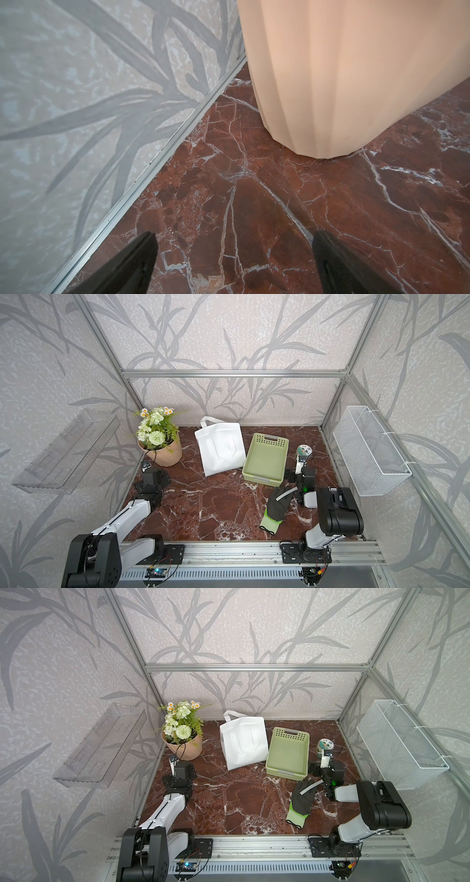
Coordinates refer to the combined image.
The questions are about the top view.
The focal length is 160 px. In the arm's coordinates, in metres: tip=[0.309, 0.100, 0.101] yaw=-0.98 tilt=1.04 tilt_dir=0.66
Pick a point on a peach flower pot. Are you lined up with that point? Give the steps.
Peach flower pot: pixel (330, 76)
Where the gripper would land, going straight down: (246, 247)
Offset right in the picture ≈ 0.063 m
Offset up in the picture ≈ 0.076 m
Picture right, in the arm's axes = (cos(yaw), sin(yaw)) = (cos(-0.98), sin(-0.98)) = (0.557, -0.830)
Picture up, in the arm's axes = (-sin(yaw), cos(yaw)) = (0.830, 0.557)
Move = offset right × picture right + offset up × picture up = 0.063 × (0.557, -0.830) + 0.076 × (0.830, 0.557) = (0.098, -0.010) m
Goal = tip + move = (0.309, 0.100) + (0.098, -0.010) = (0.407, 0.090) m
Distance to move = √(0.098² + (-0.010)²) = 0.099 m
Lined up (within 0.02 m)? 0.099 ≥ 0.02, so no
